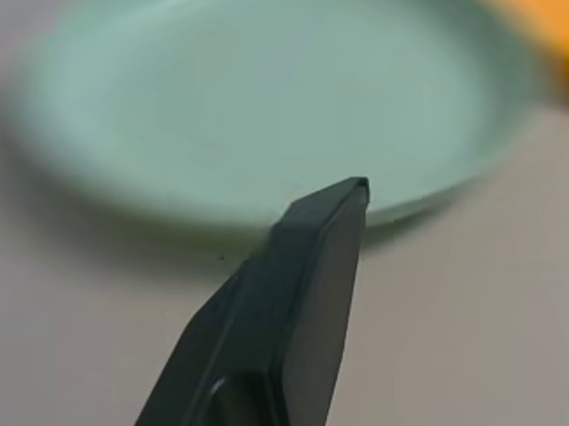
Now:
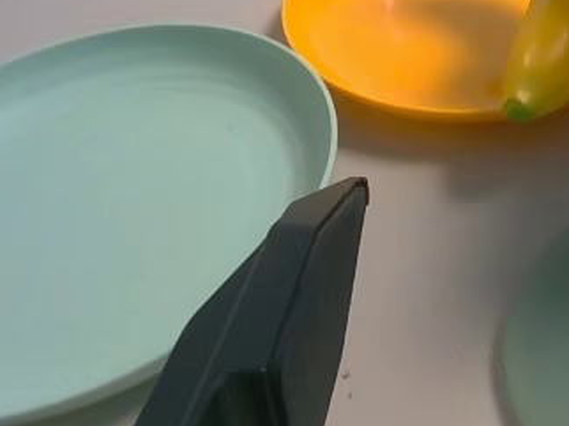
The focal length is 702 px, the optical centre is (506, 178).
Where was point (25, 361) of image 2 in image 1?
[187, 196]
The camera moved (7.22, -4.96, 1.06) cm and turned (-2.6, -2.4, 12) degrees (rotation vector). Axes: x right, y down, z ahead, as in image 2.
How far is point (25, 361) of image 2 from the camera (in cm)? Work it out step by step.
In image 1: (187, 196)
Lens distortion: too large to triangulate
Estimated depth ≈ 25.7 cm
